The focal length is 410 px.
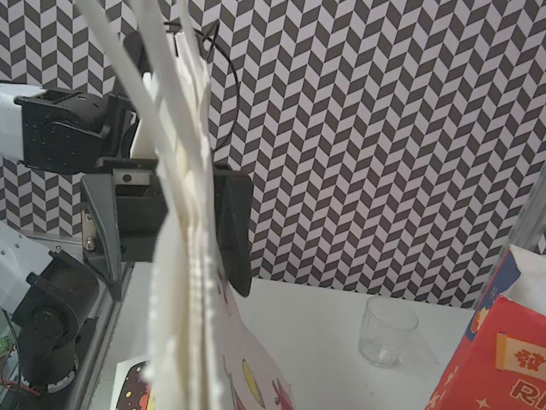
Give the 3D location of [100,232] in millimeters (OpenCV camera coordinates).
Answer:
(-108, 17, 239)

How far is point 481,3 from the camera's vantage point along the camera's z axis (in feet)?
2.22

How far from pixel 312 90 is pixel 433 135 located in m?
0.22

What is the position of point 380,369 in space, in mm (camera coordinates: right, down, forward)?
(150, 228, 653)

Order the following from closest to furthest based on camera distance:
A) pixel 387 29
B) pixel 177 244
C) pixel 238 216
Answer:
pixel 177 244, pixel 238 216, pixel 387 29

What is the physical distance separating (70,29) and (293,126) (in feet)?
1.27

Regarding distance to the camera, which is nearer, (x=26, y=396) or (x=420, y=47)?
(x=26, y=396)

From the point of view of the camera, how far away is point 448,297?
88.8 cm

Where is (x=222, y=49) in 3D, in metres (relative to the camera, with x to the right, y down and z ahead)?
(-0.081, -0.225, 0.635)

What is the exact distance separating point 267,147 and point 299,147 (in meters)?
0.05

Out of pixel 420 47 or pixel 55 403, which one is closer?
pixel 55 403

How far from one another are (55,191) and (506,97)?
75.4 cm

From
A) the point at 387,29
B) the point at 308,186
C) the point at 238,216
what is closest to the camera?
the point at 238,216

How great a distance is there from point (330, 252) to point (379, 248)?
88 mm

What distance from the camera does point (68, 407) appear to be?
1.399ft

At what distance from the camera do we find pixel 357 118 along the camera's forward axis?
0.72 m

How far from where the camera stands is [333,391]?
0.59 meters

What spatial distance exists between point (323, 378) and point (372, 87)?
0.42 m

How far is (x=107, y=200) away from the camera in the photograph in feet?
0.77

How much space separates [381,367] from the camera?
0.65 m

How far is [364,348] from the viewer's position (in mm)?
647

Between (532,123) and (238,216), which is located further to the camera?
(532,123)

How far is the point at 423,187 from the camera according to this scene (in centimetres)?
78.6
